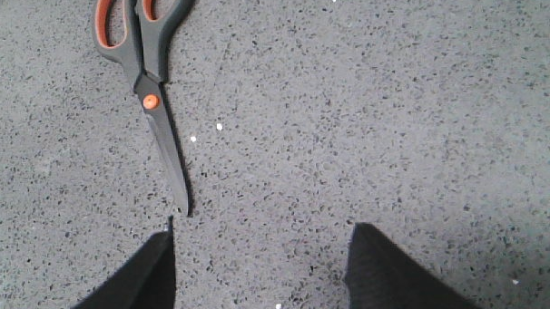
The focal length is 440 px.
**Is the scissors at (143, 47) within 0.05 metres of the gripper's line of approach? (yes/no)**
no

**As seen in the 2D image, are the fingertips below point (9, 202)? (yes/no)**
yes

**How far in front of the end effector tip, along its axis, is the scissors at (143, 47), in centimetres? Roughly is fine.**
21

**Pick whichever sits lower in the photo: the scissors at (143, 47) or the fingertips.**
the fingertips

